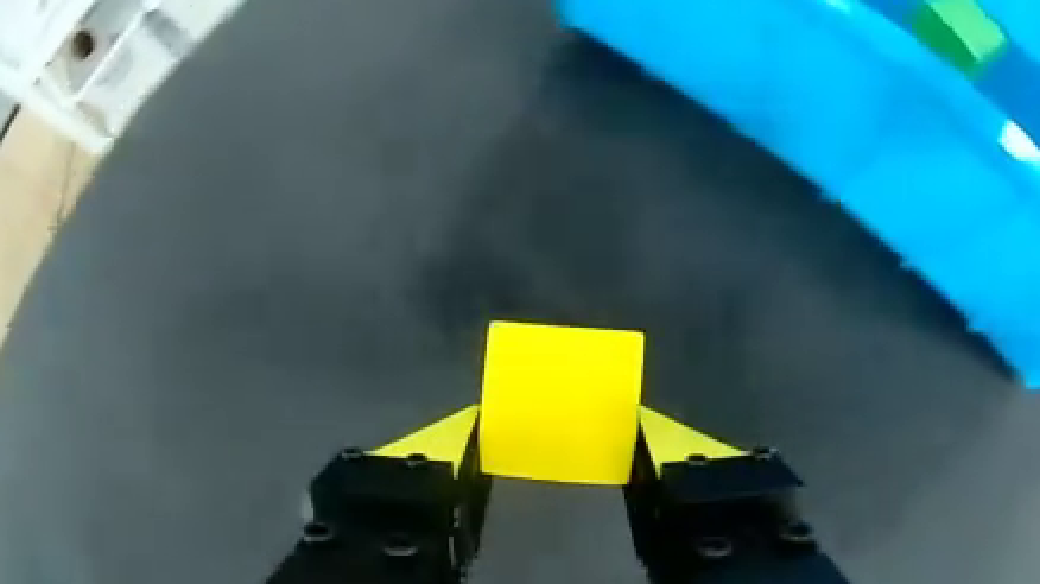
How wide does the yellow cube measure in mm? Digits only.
34
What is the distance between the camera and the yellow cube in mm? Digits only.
106
